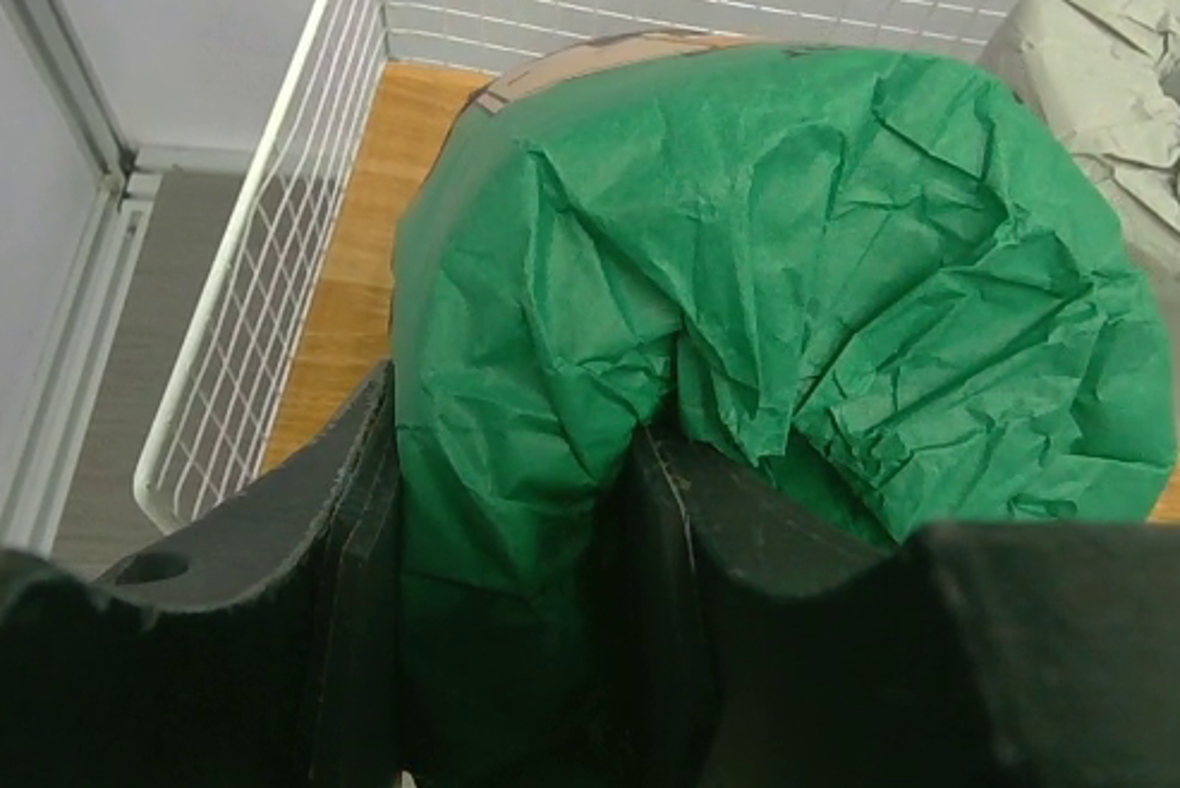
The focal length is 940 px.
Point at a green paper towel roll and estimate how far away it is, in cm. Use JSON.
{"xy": [824, 286], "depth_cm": 10.7}
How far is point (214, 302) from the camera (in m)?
0.205
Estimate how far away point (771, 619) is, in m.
0.055
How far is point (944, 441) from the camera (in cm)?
11.1
